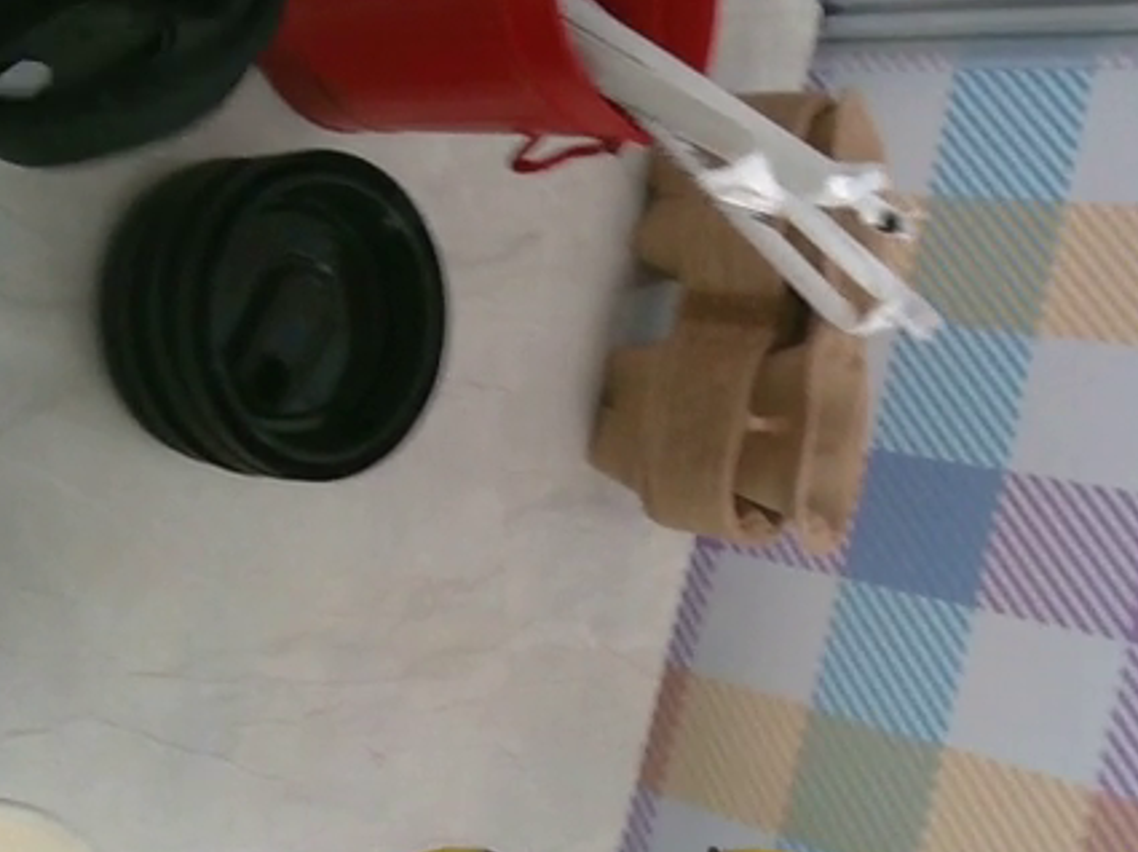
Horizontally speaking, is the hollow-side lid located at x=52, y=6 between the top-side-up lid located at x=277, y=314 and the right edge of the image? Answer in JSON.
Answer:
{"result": "no"}
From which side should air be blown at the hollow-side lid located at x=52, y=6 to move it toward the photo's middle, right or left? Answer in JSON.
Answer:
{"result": "left"}
